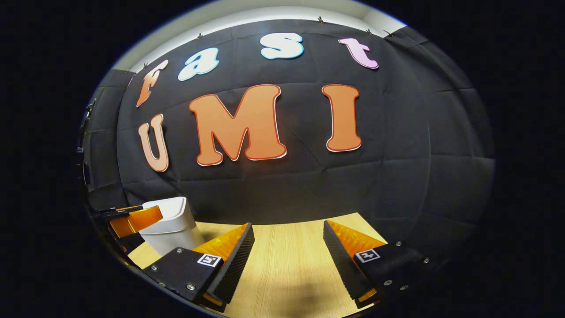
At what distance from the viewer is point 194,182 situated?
0.530m

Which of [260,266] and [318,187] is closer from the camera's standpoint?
[260,266]

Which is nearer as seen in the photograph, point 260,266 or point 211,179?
point 260,266

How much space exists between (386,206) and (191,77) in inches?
46.22

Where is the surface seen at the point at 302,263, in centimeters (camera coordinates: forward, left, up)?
(37.1, -6.8, -39.5)

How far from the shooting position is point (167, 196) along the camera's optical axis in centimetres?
54.2

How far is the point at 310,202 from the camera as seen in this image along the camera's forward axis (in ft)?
1.837

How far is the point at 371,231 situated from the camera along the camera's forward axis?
46.0cm

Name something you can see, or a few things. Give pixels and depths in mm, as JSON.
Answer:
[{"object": "white desktop garbage bin", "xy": [173, 227], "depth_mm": 243}, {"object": "pale wooden table", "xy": [286, 265], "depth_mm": 370}]

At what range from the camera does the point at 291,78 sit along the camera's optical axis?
0.424 metres

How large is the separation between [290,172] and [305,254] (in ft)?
1.183

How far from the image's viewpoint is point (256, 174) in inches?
20.42

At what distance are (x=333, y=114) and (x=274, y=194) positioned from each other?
0.412 meters

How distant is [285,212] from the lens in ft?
1.886

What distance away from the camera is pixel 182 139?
1.566ft

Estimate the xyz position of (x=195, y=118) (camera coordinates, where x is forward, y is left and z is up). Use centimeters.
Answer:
(45.2, 34.0, 19.7)

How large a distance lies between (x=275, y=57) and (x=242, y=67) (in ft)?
0.442

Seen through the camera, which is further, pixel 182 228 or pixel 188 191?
pixel 188 191
